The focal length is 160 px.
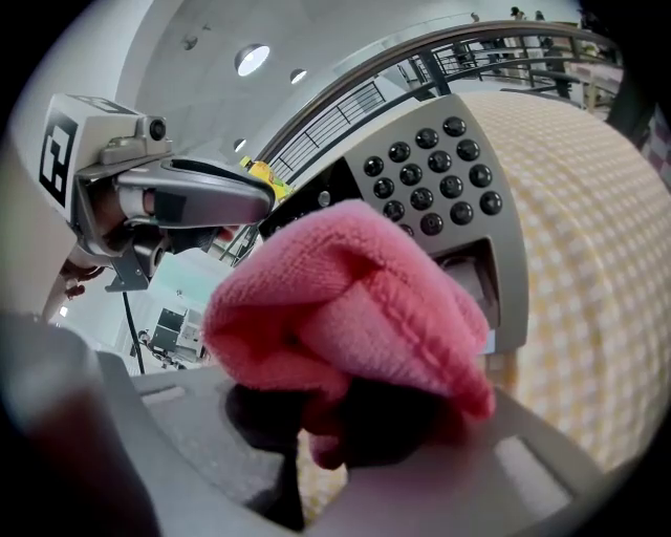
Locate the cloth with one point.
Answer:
[345,295]

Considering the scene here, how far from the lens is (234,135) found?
13.974 feet
